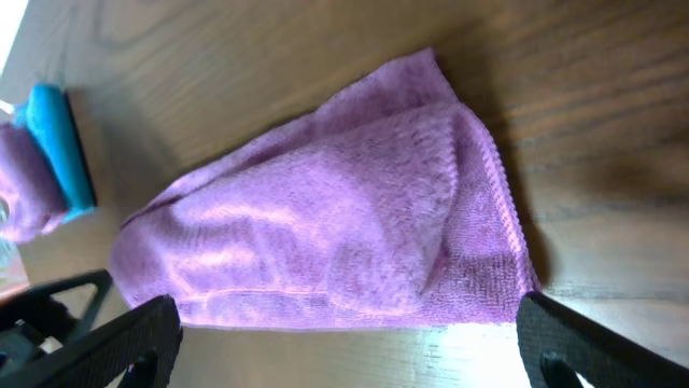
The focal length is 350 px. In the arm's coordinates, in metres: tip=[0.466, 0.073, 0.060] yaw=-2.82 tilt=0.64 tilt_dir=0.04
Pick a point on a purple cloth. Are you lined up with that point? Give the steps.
Purple cloth: pixel (342, 227)
Spot straight below the gripper: (402, 269)
Offset right in the image: about -0.030 m
Offset up in the image: about 0.007 m
Image right, in the arm's axes = (cos(yaw), sin(yaw)) = (cos(-2.82), sin(-2.82)) = (-0.949, -0.316)
Image up, in the arm's axes = (-sin(yaw), cos(yaw)) = (0.316, -0.949)
Move = offset right * image right + offset up * image up = -0.030 * (-0.949, -0.316) + 0.007 * (0.316, -0.949) = (0.031, 0.003) m
Goal = tip + move = (0.466, 0.073) + (0.031, 0.003) = (0.497, 0.076) m
Distance to move = sqrt(0.031^2 + 0.003^2) = 0.031 m
Lined up (within 0.02 m)? 0.031 >= 0.02, so no
